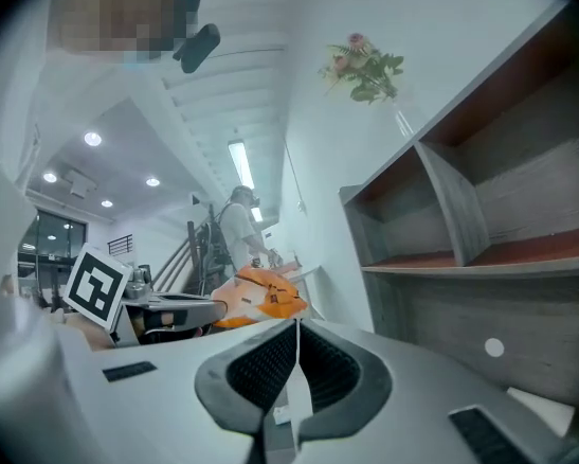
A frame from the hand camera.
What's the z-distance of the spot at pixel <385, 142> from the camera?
Approx. 40.0 cm
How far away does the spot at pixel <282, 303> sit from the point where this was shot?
Approx. 19.9 cm
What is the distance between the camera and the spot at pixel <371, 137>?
Approx. 45.5 cm
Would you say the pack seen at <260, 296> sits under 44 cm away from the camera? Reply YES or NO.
YES
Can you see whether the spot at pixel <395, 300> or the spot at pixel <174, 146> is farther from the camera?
The spot at pixel <174, 146>
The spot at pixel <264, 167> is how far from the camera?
Approx. 289.3 cm
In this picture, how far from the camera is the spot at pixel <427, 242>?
Approx. 32.5 cm
